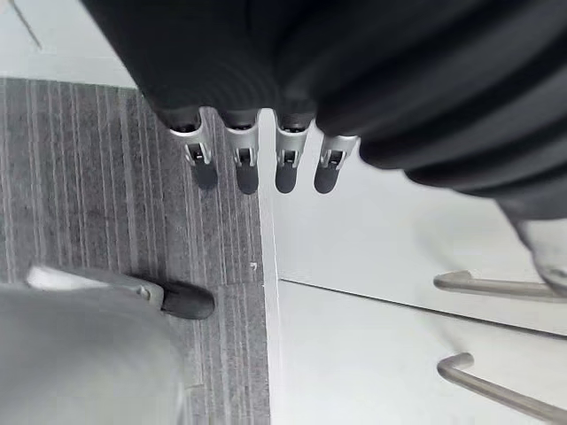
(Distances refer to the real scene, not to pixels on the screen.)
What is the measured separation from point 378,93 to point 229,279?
0.61 meters

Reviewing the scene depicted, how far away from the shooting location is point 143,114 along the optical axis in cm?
58.4

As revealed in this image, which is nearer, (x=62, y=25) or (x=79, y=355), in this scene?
(x=79, y=355)

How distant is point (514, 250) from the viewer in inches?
5.33

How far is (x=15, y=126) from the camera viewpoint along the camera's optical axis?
1.673ft

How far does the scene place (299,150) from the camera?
156 millimetres

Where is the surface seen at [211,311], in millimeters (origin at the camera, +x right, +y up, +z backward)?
(-176, -208, -600)

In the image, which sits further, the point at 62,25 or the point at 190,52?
the point at 62,25

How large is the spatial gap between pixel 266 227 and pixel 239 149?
1.559 ft

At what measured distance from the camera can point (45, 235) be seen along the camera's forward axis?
51.8cm

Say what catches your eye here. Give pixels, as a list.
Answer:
- cabinet handles [496,287]

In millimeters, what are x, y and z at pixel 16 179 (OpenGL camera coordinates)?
(-520, 73, -506)

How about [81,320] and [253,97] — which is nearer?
[253,97]

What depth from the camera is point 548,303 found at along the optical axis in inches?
4.84

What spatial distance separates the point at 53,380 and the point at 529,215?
0.21m

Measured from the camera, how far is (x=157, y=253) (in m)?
0.58

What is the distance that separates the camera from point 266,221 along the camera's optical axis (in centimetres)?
61.7

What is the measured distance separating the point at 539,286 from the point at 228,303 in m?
0.58
